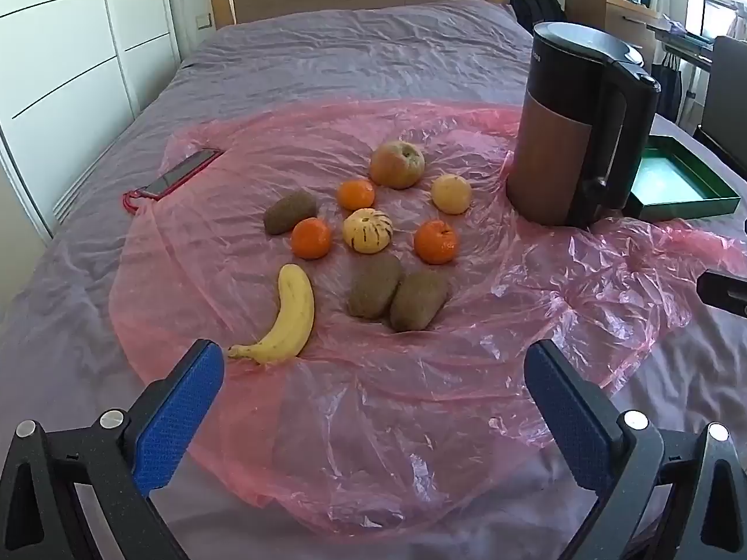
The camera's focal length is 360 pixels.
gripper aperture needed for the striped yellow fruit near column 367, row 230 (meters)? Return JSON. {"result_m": 0.051}
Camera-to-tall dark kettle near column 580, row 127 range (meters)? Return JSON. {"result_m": 0.312}
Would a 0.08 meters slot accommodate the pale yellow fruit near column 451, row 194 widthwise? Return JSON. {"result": true}
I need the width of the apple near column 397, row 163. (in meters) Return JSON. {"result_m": 0.072}
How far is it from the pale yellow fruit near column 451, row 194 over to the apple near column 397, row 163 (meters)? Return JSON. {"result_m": 0.084}
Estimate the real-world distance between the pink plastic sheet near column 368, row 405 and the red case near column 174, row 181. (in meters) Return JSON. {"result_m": 0.500}
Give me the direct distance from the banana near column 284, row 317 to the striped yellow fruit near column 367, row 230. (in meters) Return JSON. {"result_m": 0.125}
